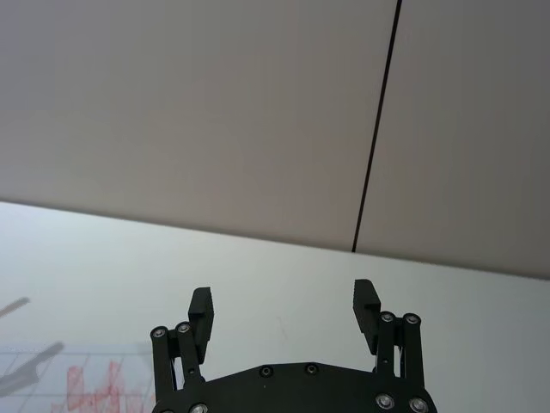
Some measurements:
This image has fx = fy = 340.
Relative to the camera, point (314, 301) sits at a depth of 14.7 inches.
From the viewpoint of this photo, point (170, 97) is 15.0 inches away.
From the lens, point (24, 397) is about 11.0 inches away.
Of point (161, 98) and point (342, 19), the one farther from the camera is point (161, 98).
